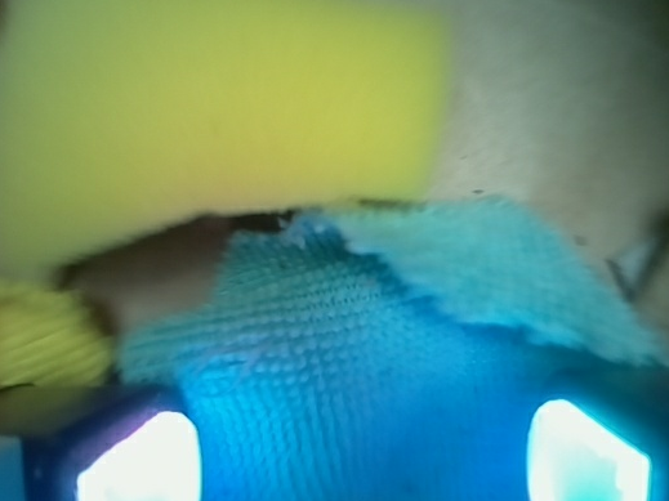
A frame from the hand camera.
(1) Need depth of the spot at pixel (27, 125) from the camera. Answer in cm. Roughly is fine. Spell it out.
Solution: eight centimetres
(2) How far apart, point to point, are the spot at pixel (306, 456) and the spot at pixel (116, 237) in cm? Roughly is fine. Spell it out.
Solution: five centimetres
(3) From where this photo was taken, how far away is the blue cloth at (377, 336) in cm? Roughly is fine. Spell it out.
Solution: eight centimetres
(4) Quick one: depth of the spot at pixel (169, 66) in cm? Roughly is fine. Spell it out.
Solution: eight centimetres
(5) What distance separates the spot at pixel (116, 237) from the camera in cm? Roughly is fine. Spell it out.
Solution: eight centimetres
(6) In this photo, does the spot at pixel (306, 456) lie less than 10 centimetres from the point the shot was taken from?
Solution: yep
(7) Not the pixel distance, the real one: how far is the blue cloth at (377, 336) from the spot at pixel (169, 66) in cm? Roughly is fine. Spell it out.
Solution: seven centimetres
